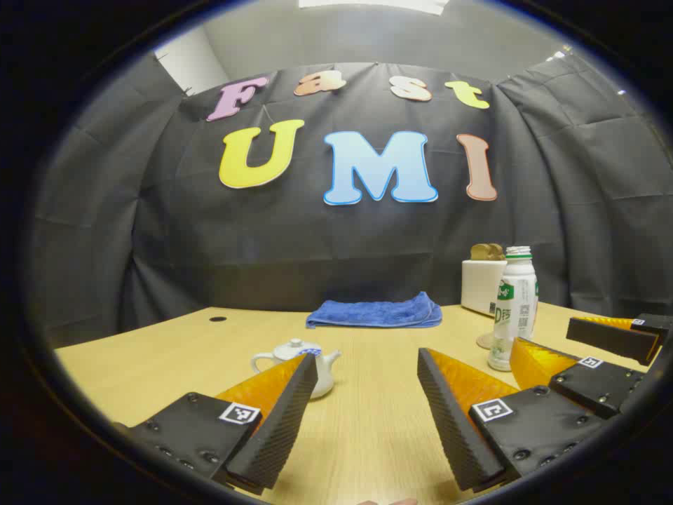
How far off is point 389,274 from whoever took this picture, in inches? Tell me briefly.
Depth: 27.2 inches.

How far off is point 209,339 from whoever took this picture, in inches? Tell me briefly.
Depth: 17.7 inches.

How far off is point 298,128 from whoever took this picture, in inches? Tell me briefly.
Depth: 28.9 inches.

